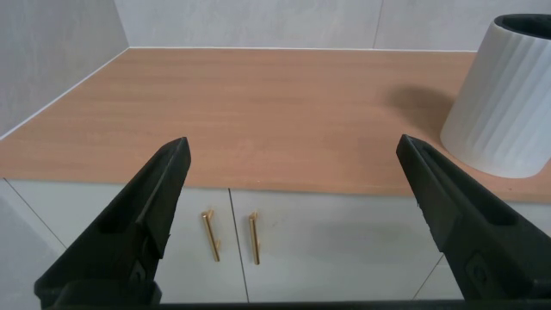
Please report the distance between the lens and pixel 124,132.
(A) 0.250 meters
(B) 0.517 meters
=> B
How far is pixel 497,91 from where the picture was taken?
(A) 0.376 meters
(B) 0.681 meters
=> A
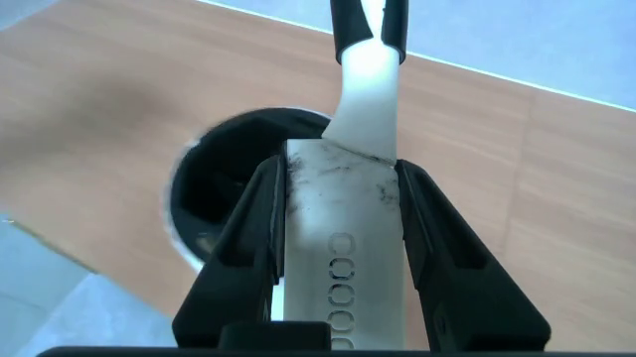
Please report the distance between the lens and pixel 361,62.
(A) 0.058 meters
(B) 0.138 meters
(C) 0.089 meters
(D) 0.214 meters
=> B
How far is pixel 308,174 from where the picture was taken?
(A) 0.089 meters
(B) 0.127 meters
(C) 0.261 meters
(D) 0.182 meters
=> B
